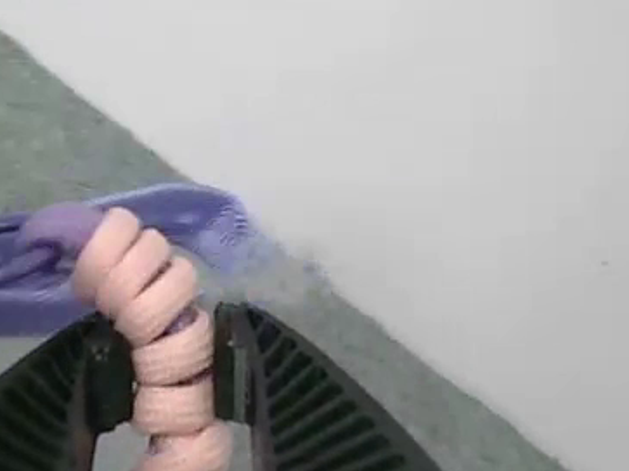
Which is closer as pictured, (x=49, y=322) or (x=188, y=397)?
(x=188, y=397)

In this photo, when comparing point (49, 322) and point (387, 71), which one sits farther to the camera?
point (387, 71)

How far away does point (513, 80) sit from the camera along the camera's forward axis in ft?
1.44

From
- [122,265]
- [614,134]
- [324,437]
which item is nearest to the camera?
[324,437]

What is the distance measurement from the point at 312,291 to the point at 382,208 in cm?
7.1

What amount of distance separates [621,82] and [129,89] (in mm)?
305

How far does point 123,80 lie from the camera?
52.3 centimetres

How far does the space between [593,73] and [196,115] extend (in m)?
0.24

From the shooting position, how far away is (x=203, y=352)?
4.79 inches

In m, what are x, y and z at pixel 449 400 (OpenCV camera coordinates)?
(0.083, 0.103, 0.510)

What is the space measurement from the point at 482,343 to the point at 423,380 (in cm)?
4.5

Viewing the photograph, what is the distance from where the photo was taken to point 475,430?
50.2cm

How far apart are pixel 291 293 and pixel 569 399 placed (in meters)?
0.18

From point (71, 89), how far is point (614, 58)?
13.70 inches

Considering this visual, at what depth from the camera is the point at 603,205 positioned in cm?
45.5

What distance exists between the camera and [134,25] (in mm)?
503

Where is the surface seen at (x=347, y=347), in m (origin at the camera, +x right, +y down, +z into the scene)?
(0.020, 0.069, 0.497)

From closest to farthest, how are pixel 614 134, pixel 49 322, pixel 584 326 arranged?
pixel 49 322
pixel 614 134
pixel 584 326

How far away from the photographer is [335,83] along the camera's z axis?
475mm

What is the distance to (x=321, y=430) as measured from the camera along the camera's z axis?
10.1cm

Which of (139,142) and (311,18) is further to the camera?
(139,142)

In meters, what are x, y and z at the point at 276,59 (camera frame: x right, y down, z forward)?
(-0.023, -0.110, 0.481)

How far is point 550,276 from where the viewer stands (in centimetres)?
48.4
